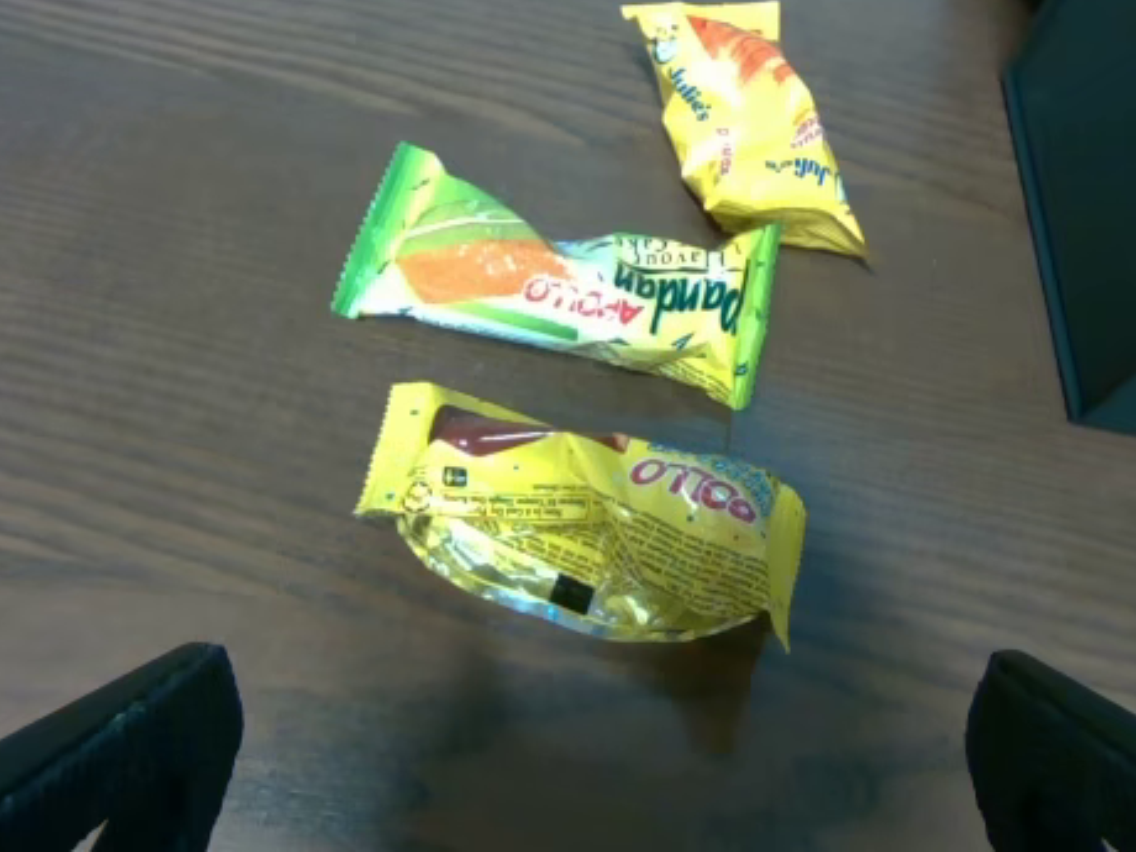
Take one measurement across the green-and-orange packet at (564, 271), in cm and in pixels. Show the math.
Physical span ≈ 12.0 cm
Opposite edges: (363, 224), (767, 320)
Span in pixels = √((767 - 363)² + (320 - 224)²) = 415 px
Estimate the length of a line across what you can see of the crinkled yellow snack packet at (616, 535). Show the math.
Physical span ≈ 10.3 cm
Opposite edges: (369, 474), (793, 579)
Span in pixels = √((793 - 369)² + (579 - 474)²) = 437 px
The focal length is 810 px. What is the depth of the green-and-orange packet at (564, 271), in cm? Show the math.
Distance from the camera = focal length · physical span / span in pixels = 810 · 12.0 / 415 = 23.4 cm
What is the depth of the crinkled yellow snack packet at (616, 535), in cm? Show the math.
Distance from the camera = focal length · physical span / span in pixels = 810 · 10.3 / 437 = 19.1 cm
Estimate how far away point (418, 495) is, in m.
0.187
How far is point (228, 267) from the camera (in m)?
0.243
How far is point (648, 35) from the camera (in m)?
0.281
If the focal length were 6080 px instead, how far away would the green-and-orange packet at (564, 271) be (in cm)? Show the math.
Distance from the camera = focal length · physical span / span in pixels = 6080 · 12.0 / 415 = 175.8 cm
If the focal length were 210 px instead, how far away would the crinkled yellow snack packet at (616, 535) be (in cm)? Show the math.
Distance from the camera = focal length · physical span / span in pixels = 210 · 10.3 / 437 = 4.9 cm
